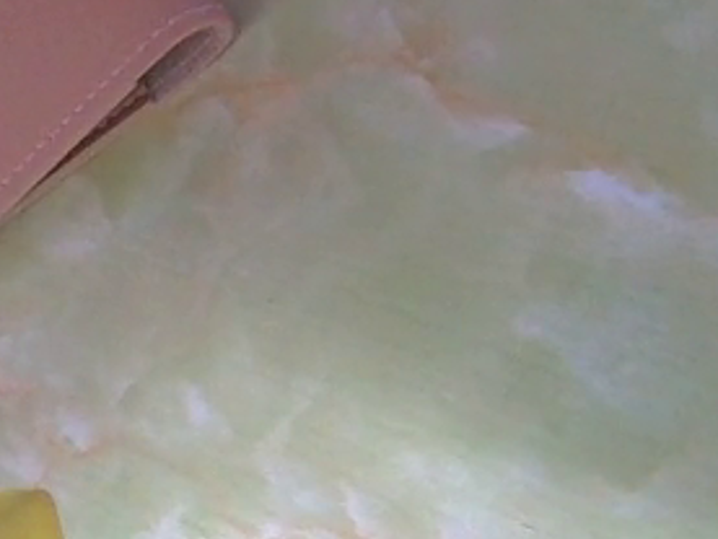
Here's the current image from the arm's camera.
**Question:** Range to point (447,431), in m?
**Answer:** It's 0.152 metres away.

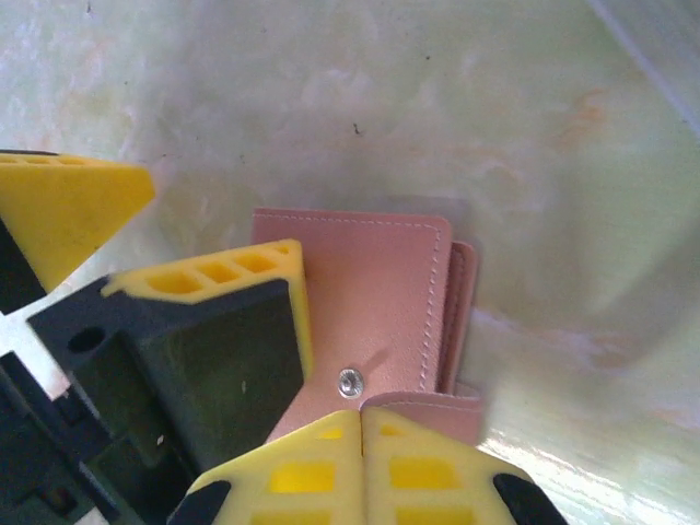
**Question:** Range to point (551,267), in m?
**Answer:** It's 0.111 metres away.

